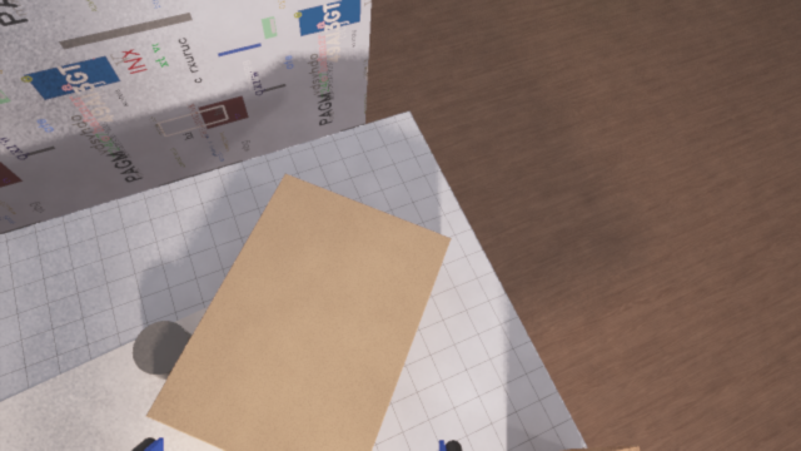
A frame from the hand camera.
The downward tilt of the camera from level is 65 degrees.
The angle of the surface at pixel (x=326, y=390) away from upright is 90 degrees.
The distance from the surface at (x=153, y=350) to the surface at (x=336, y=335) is 16.2 centimetres.
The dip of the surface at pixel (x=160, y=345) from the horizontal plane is 0 degrees.
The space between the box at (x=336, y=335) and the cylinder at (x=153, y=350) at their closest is 0.5 centimetres.
